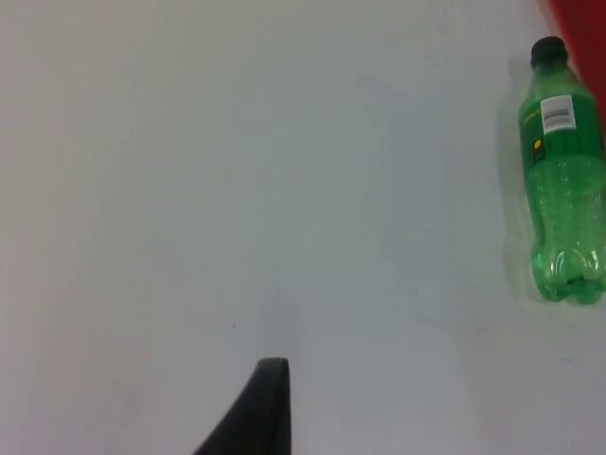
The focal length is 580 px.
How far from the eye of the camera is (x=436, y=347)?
0.417m

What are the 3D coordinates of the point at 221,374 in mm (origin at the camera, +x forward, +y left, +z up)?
(403, 59, -95)

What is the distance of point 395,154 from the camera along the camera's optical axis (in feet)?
1.644

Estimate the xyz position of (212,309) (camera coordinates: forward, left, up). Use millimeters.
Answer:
(426, 69, -52)

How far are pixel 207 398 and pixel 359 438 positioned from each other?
105mm

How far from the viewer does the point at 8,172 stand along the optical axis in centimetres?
48.0

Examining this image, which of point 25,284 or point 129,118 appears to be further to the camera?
point 129,118

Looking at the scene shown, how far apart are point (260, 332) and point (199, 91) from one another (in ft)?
0.782

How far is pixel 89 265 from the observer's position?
0.441 m

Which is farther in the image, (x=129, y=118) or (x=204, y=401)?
(x=129, y=118)

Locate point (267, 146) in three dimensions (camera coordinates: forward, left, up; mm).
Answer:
(501, 34, 79)

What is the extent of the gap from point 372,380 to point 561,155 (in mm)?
217

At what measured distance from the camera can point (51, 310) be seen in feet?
1.386

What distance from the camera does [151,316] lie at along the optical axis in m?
0.423

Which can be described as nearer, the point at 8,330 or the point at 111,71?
the point at 8,330

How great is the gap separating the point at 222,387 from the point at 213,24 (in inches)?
14.09

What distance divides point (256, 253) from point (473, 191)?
0.617 feet

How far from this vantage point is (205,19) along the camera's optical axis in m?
0.576

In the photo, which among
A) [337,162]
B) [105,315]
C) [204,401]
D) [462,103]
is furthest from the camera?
[462,103]

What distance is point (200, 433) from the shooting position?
38.4cm

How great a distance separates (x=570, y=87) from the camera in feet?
1.531

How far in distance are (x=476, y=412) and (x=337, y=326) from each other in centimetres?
11.0

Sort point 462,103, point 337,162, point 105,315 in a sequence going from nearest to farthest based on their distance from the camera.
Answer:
point 105,315, point 337,162, point 462,103
